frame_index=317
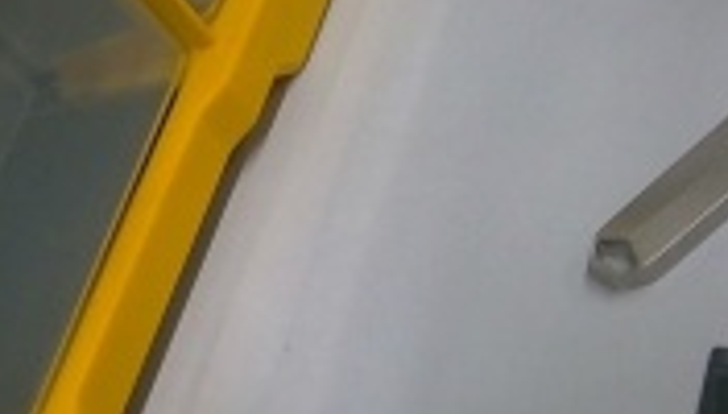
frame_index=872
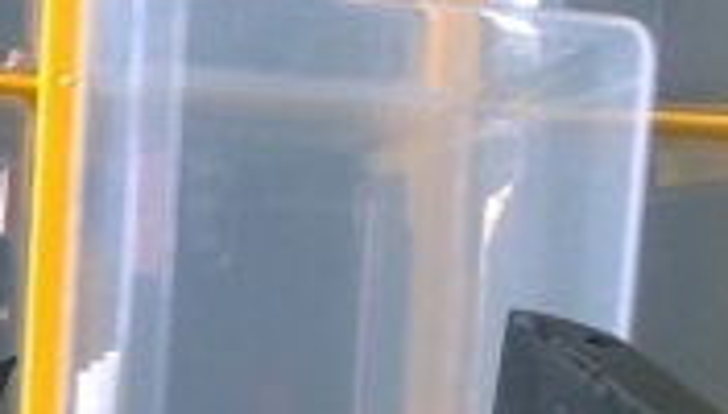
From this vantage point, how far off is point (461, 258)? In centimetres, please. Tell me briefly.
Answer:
Looking through the camera, point (461, 258) is about 18.2 cm away.
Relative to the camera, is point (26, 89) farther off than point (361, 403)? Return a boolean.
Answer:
True
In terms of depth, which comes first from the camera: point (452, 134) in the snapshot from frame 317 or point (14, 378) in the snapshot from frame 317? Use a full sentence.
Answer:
Between point (452, 134) in the snapshot from frame 317 and point (14, 378) in the snapshot from frame 317, the lens is nearest to point (14, 378) in the snapshot from frame 317.
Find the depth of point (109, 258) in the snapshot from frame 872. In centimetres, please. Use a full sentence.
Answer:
The camera's distance to point (109, 258) in the snapshot from frame 872 comes out to 10.7 cm.
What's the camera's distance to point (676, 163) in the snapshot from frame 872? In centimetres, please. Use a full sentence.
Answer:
In camera coordinates, point (676, 163) in the snapshot from frame 872 has a depth of 25.4 cm.
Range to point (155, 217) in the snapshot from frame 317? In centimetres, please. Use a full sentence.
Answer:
The camera sees point (155, 217) in the snapshot from frame 317 at a depth of 20.5 cm.
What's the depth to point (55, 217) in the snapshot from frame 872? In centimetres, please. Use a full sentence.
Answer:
Point (55, 217) in the snapshot from frame 872 appears at a camera distance of 20.9 cm.
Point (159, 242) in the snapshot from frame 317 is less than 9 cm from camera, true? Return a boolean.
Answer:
False
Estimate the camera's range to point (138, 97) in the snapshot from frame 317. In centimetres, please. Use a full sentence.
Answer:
The picture puts point (138, 97) in the snapshot from frame 317 at a depth of 21.5 cm.
